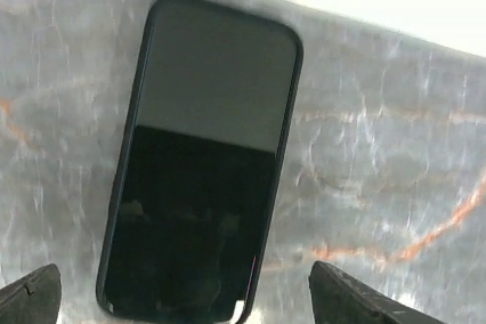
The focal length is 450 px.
What would you say the width of the black phone at (195, 186) is? In centimeters, please.
Answer: Roughly 7.7 cm
The black phone at (195, 186) — depth? In centimeters, please.
Answer: Roughly 21.3 cm
length the black phone at (195, 186) please
In centimeters, please.
Answer: Roughly 15.3 cm
